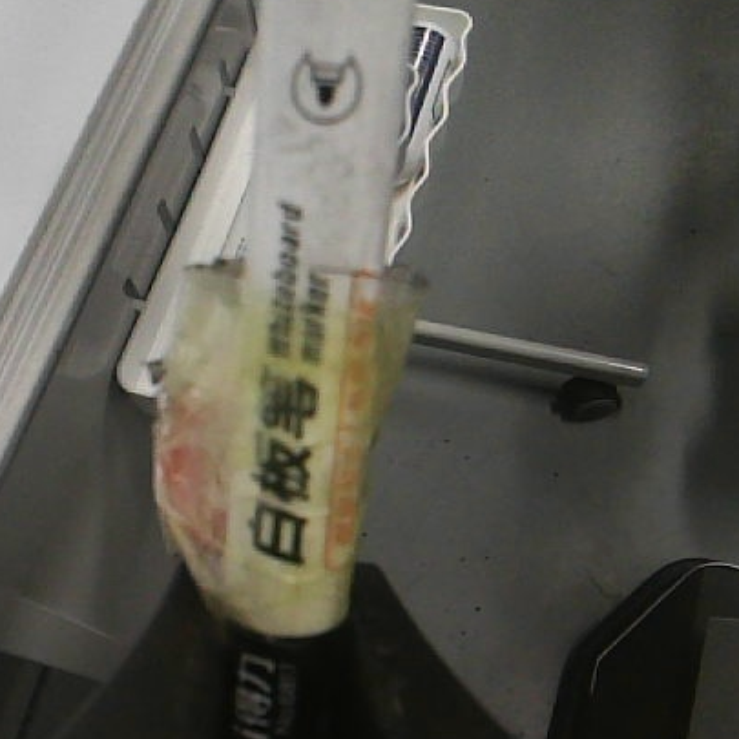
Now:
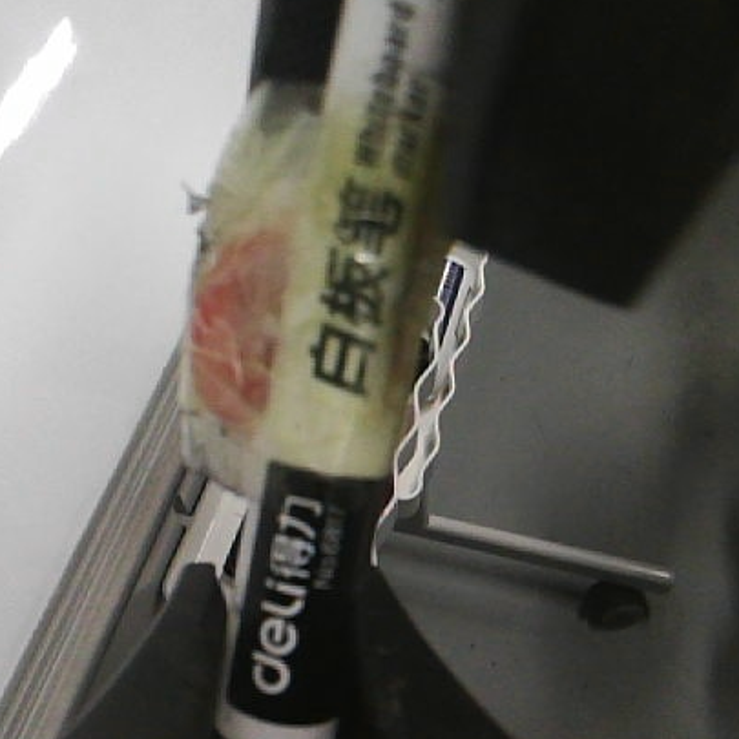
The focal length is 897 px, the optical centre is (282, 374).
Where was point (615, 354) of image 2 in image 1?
[605, 150]
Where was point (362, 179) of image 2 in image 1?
moved
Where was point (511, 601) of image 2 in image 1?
[488, 398]
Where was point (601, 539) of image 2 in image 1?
[579, 337]
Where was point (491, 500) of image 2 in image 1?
[472, 302]
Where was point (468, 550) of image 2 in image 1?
[446, 351]
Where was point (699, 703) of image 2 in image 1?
[664, 488]
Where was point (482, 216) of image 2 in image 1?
moved
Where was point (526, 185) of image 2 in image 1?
moved
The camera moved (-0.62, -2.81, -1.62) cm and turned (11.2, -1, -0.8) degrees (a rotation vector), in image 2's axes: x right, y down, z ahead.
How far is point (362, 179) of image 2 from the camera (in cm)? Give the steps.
Same point in image 1: it moved, so can't triangulate
Depth by eye ≈ 9.0 cm
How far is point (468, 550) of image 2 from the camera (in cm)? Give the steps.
Same point in image 1: (446, 351)
Lens distortion: small
Without the rotation = (446, 351) rotated by (-11.2, 1, 0.8) degrees = (464, 531)
Disparity in y = 531 - 550 = -19 px
Pixels from centre = 531 - 374 = 157 px
Depth = (focal length * move down - pixels from centre * move ahead) / disparity = (897 * (-2.81) - 157 * (-1.62)) / (-19) = (-2520.57 - (-254.34)) / (-19) = -2266.23 / (-19) = 119.3 cm
